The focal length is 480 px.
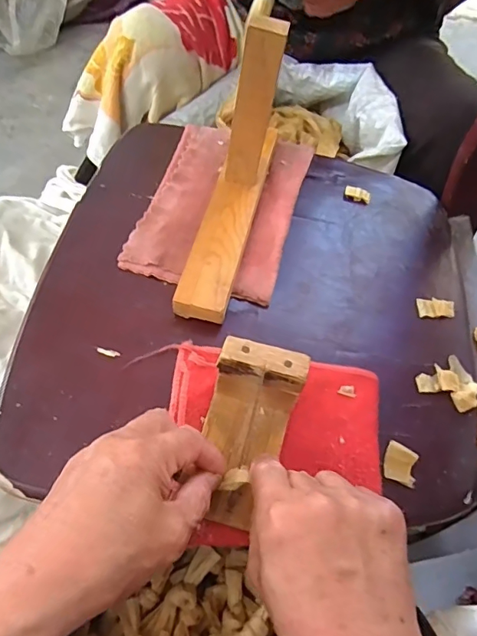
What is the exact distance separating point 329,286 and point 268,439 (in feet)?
0.57

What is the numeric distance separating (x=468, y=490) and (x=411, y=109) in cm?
47.7

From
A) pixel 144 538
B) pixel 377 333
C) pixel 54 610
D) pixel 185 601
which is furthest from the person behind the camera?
pixel 377 333

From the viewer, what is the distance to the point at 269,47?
0.38 m

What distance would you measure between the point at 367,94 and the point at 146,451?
61.1cm

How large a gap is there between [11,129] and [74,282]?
0.97m

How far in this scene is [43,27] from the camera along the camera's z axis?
1353mm

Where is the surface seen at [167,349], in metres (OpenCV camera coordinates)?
(-0.061, 0.027, 0.413)

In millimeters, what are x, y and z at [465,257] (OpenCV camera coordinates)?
(247, -66, 518)

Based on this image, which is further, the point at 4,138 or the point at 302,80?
the point at 4,138

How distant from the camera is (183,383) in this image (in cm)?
39.4

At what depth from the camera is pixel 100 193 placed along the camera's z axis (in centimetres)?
50.5

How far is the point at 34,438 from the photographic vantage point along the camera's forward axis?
36.5 centimetres

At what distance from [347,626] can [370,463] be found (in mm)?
154

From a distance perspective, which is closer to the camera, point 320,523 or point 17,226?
point 320,523

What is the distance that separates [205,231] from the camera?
1.525 feet

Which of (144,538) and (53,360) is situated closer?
(144,538)

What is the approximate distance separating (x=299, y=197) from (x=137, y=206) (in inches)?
6.89

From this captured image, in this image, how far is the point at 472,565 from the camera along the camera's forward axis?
731 millimetres

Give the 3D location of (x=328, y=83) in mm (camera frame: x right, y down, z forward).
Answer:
(136, -354, 720)

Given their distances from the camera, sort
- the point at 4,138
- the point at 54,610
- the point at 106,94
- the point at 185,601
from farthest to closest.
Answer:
the point at 4,138 > the point at 106,94 > the point at 185,601 > the point at 54,610

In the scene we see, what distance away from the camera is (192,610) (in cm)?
38.5

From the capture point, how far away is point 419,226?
20.35 inches
